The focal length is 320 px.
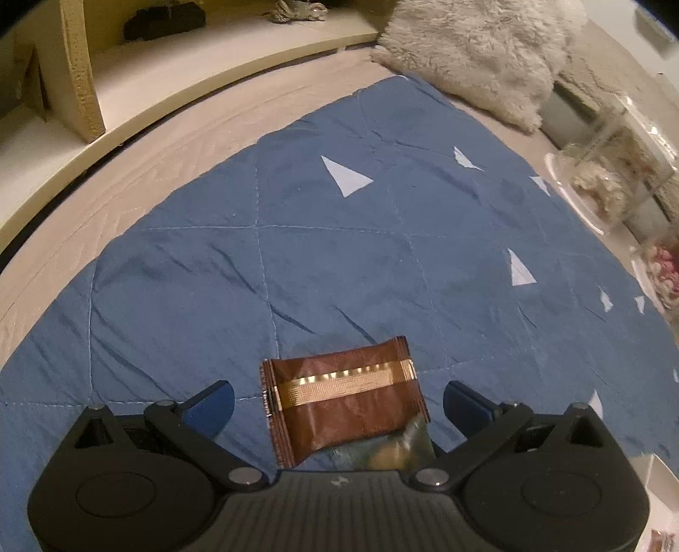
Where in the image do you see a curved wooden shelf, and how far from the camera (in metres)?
(178, 72), 0.214 metres

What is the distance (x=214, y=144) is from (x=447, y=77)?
1.201 ft

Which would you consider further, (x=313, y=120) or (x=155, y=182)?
(x=313, y=120)

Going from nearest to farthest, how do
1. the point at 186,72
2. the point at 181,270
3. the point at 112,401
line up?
the point at 112,401
the point at 181,270
the point at 186,72

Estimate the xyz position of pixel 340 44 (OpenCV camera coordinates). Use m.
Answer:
(-0.001, -0.383, 0.336)

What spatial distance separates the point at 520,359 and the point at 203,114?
0.350m

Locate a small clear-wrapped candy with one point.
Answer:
(382, 454)

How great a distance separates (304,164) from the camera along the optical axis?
21.9cm

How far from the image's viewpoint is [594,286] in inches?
12.26

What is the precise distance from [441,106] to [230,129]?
0.274 m

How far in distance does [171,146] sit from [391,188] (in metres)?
0.186

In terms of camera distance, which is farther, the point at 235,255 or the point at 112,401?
the point at 235,255

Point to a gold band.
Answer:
[345,384]

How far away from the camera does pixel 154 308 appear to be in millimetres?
147

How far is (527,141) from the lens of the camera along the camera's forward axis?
0.458 metres

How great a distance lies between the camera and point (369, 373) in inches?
6.74

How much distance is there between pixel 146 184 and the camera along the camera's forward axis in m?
0.187

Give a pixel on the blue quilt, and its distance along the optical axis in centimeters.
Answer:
(340,255), 20.1 centimeters

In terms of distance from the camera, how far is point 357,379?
166 mm

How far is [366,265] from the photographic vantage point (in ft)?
0.673

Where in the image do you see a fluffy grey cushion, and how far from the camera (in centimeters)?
(475, 55), 31.9 centimeters

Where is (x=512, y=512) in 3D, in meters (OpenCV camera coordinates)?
(0.032, 0.038, 0.044)
